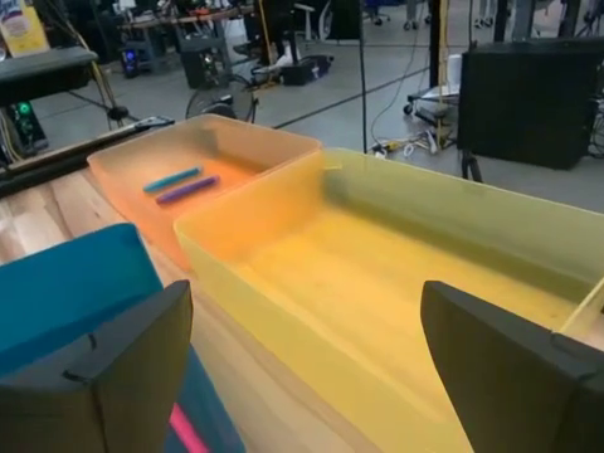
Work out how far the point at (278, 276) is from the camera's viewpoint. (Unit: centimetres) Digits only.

34.9

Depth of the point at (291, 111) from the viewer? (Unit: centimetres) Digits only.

384.6

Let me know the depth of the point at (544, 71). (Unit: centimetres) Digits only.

202.6

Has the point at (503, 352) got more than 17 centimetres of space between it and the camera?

no

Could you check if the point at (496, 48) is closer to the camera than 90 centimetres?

no

